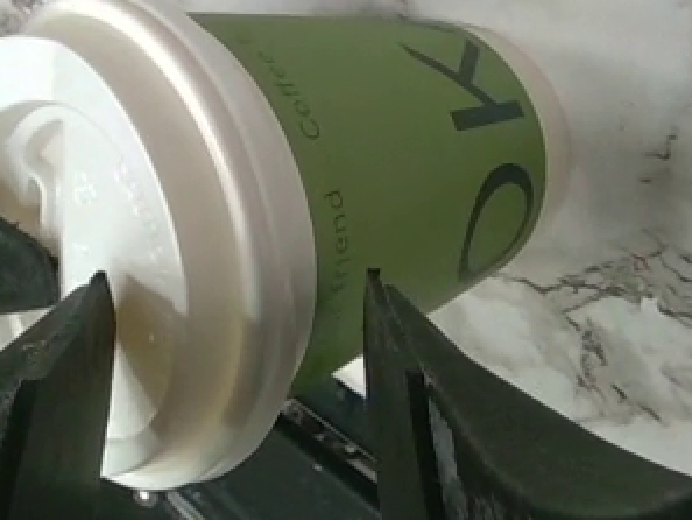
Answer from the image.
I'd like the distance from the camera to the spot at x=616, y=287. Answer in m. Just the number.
0.220
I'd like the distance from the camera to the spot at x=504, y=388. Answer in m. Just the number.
0.102
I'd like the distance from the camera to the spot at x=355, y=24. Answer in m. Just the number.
0.191
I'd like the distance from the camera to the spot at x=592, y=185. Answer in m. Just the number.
0.217
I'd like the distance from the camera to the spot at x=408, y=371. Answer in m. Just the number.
0.106
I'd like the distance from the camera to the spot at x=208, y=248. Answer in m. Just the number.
0.133
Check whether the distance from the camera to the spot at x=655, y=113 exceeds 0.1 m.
Yes.
